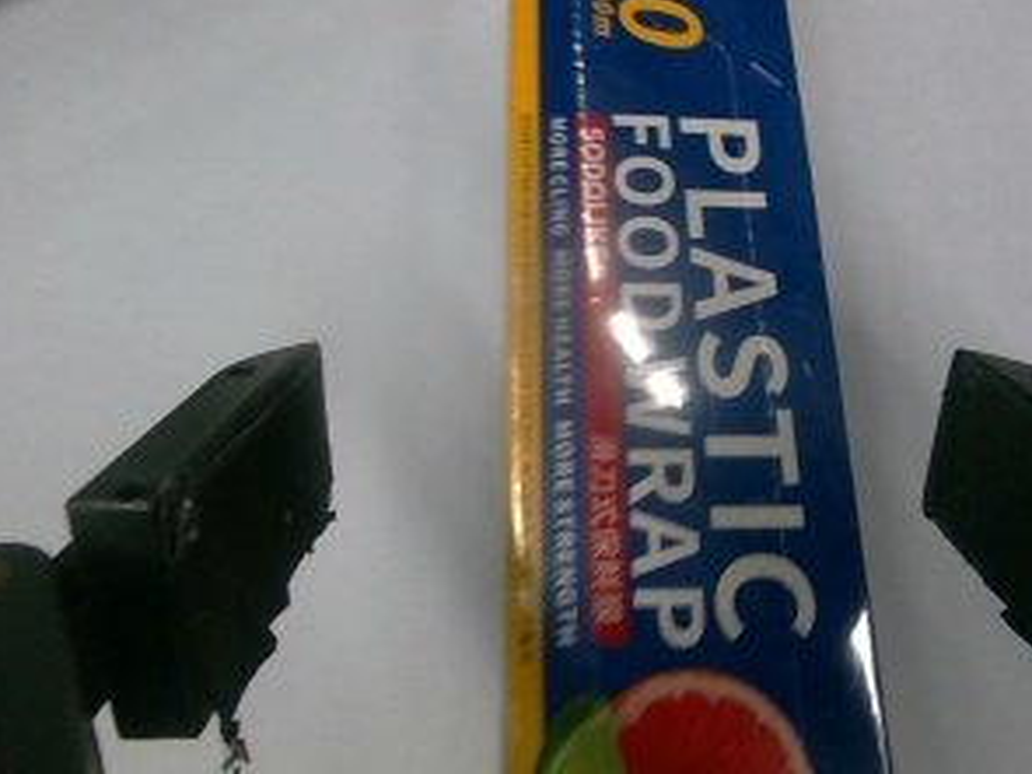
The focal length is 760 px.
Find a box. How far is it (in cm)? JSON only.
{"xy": [690, 625], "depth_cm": 10.6}
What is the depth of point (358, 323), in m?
0.18
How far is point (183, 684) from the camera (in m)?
0.07
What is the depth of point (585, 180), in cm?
12.8
